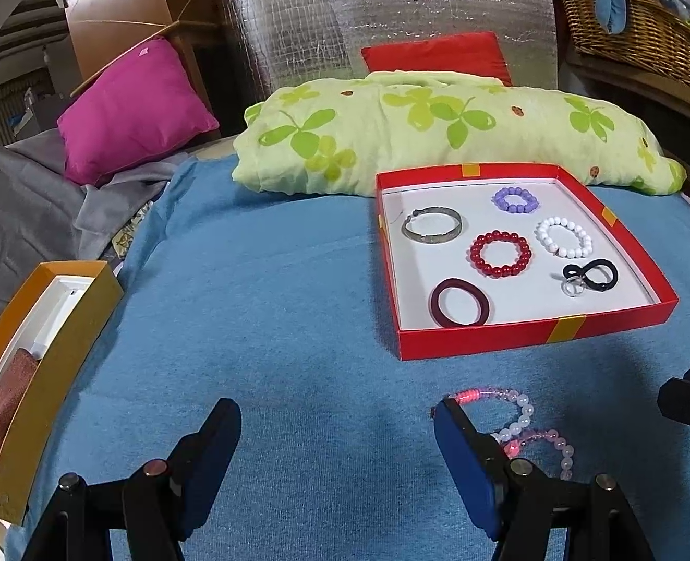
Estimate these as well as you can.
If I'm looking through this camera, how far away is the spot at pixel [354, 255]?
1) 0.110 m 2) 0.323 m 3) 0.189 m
2
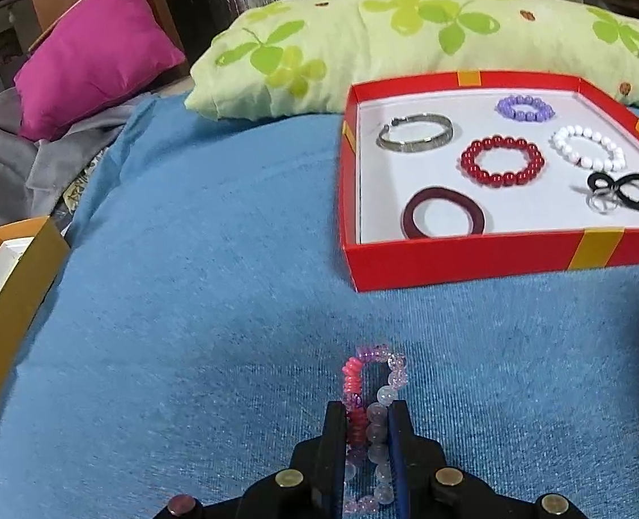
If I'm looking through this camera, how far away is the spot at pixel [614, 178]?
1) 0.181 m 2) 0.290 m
1
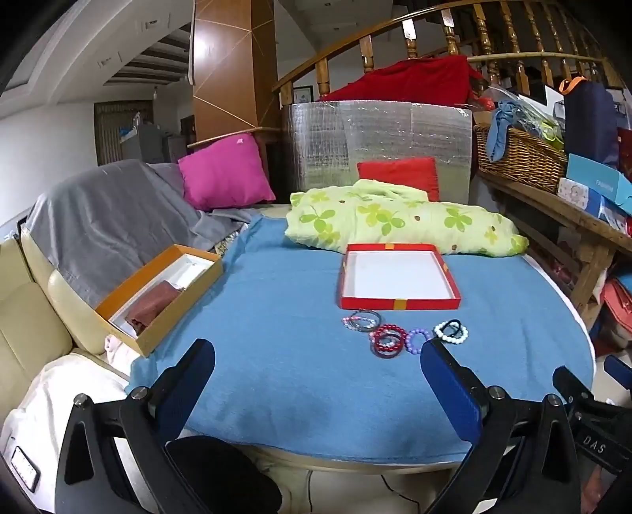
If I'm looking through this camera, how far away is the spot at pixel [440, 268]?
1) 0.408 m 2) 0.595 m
2
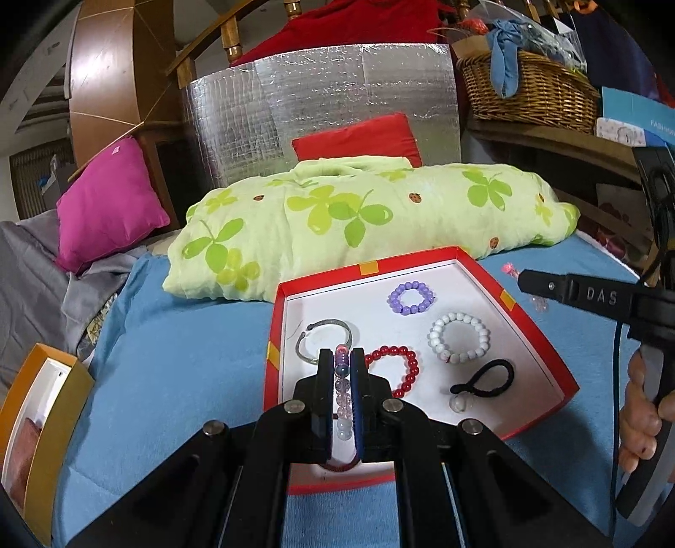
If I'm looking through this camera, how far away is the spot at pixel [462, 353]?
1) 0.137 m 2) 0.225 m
2
